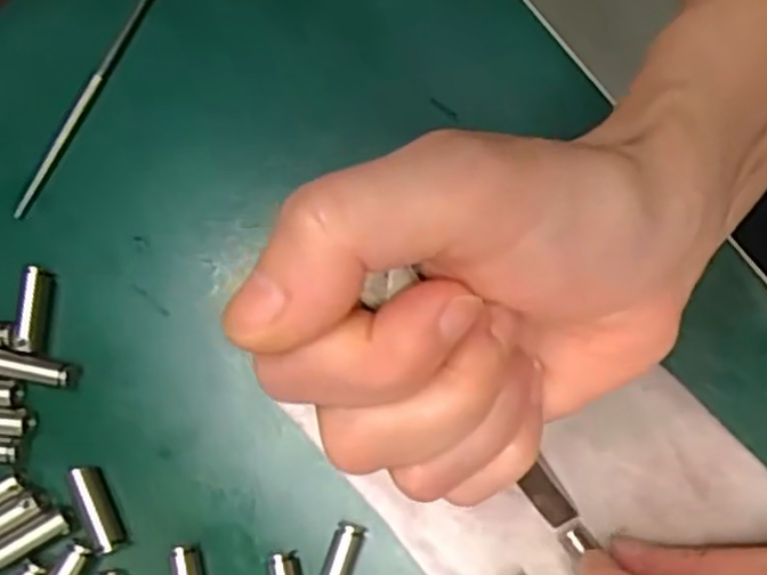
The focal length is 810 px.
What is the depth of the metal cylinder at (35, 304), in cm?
23.2
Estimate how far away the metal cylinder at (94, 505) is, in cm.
22.3
